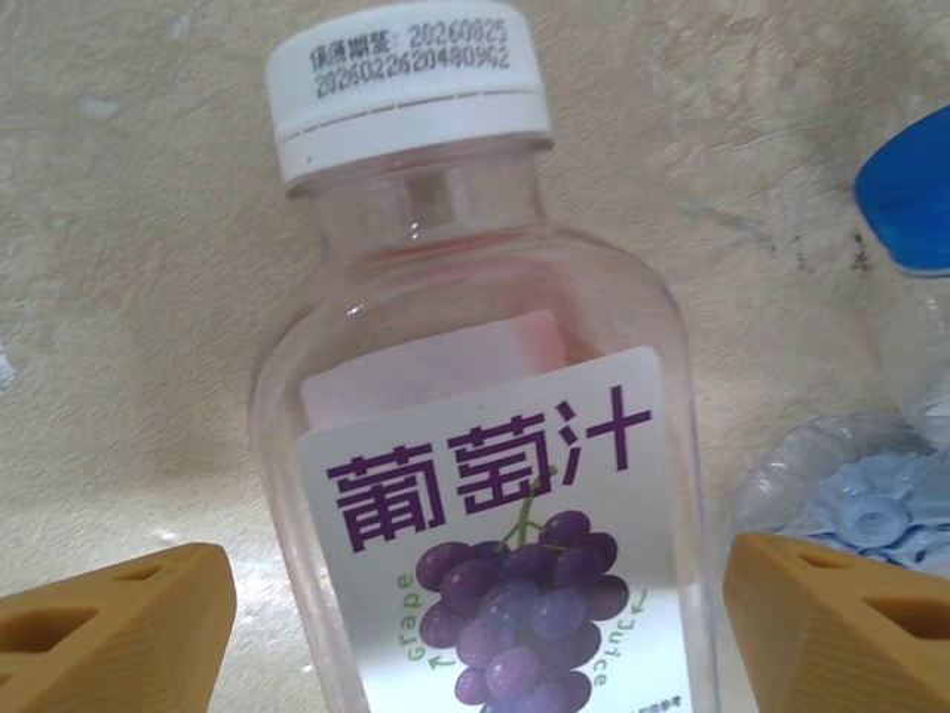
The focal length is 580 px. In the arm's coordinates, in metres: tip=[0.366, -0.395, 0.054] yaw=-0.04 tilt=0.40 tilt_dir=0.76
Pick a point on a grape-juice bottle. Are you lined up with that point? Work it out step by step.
Grape-juice bottle: at (490, 447)
Where the gripper would land: (474, 564)
Offset right in the image ≈ -0.001 m
Offset up in the image ≈ 0.024 m
Image right, in the arm's axes = (cos(yaw), sin(yaw)) = (cos(-0.04), sin(-0.04)) = (0.999, -0.040)
Image up, in the arm's axes = (-sin(yaw), cos(yaw)) = (0.040, 0.999)
Move = offset right × image right + offset up × image up = -0.001 × (0.999, -0.040) + 0.024 × (0.040, 0.999) = (0.000, 0.024) m
Goal = tip + move = (0.366, -0.395) + (0.000, 0.024) = (0.366, -0.371) m
Distance to move = √(0.000² + 0.024²) = 0.024 m
Lined up (within 0.02 m)? 0.024 ≥ 0.02, so no
